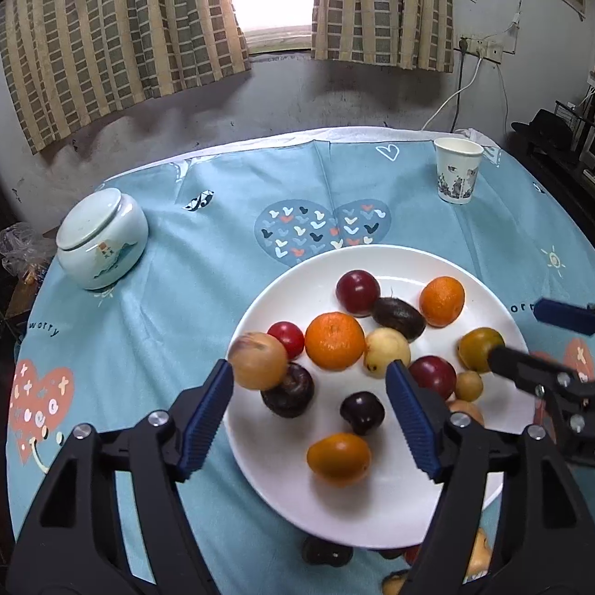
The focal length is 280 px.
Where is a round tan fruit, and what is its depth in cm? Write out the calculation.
Position in the image: (258, 362)
Opposite edges: (249, 332), (268, 389)
Size in the image = sqrt((268 - 249)^2 + (389 - 332)^2) = 60 px
Physical size ≈ 4.2 cm
Depth = focal length * physical size / size in the image = 280 * 4.2 / 60 = 19.6 cm
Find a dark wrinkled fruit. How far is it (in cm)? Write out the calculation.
Position in the image: (398, 316)
Opposite edges: (392, 329), (407, 303)
Size in the image = sqrt((407 - 392)^2 + (329 - 303)^2) = 30 px
Physical size ≈ 2.3 cm
Depth = focal length * physical size / size in the image = 280 * 2.3 / 30 = 21.5 cm
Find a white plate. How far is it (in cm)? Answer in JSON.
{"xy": [354, 254], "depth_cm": 26.1}
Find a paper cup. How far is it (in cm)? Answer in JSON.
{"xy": [457, 170], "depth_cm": 30.8}
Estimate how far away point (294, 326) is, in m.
0.22
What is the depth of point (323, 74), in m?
0.72
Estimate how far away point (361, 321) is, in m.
0.25
